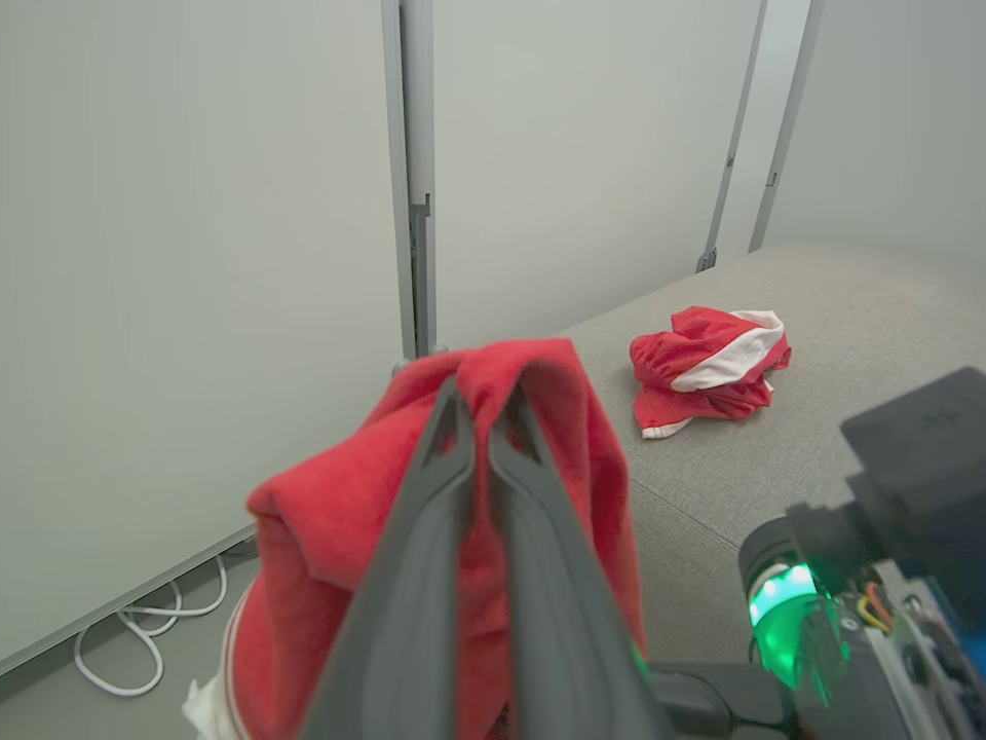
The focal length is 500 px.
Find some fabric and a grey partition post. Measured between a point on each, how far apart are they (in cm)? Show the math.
Fabric: pixel (702, 363), depth ~ 44.1 cm
Grey partition post: pixel (806, 54), depth ~ 119.1 cm
Difference in the image plane ~ 94.2 cm
Depth difference = 119.1 - 44.1 = 75.0 cm
Total distance = sqrt(difference in the image plane**2 + depth difference**2) = sqrt(94.2**2 + 75.0**2) = 120.4 cm
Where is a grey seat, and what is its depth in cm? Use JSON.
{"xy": [893, 320], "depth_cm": 69.7}
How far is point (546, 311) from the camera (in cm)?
106.5
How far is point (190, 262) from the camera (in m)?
0.550
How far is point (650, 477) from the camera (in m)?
0.447
